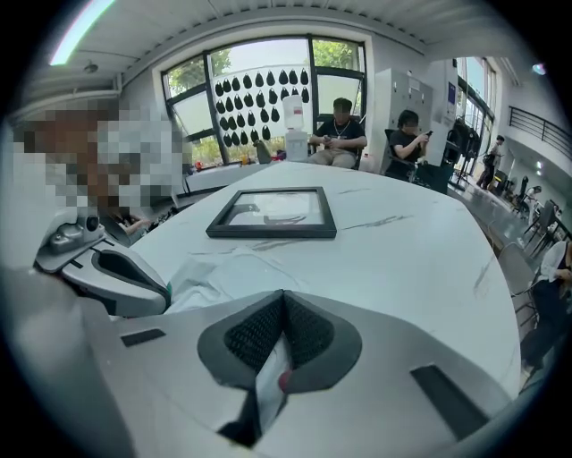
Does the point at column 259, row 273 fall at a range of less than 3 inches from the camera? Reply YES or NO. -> NO
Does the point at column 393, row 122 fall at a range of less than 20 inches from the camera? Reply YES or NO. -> NO
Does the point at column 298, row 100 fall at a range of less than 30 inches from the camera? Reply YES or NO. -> NO
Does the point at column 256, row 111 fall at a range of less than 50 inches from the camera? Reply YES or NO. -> NO
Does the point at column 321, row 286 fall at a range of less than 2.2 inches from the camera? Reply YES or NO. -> NO
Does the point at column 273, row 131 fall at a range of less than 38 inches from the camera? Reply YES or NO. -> NO
